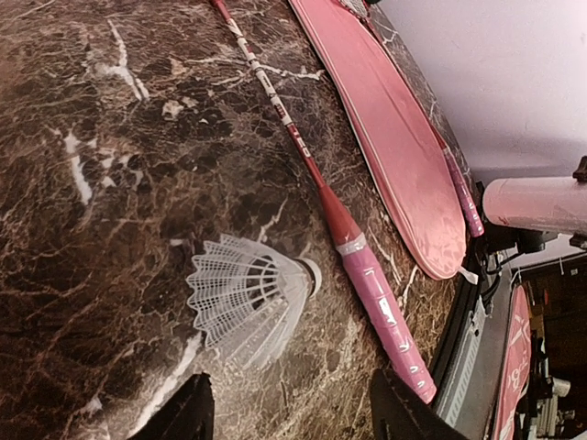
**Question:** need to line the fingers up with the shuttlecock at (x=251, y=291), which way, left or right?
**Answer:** left

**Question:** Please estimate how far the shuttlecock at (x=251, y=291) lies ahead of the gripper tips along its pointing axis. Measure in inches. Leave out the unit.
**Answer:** 3.4

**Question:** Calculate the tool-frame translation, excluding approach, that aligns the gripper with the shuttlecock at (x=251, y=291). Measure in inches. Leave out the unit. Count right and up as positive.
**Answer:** -0.9, -1.0

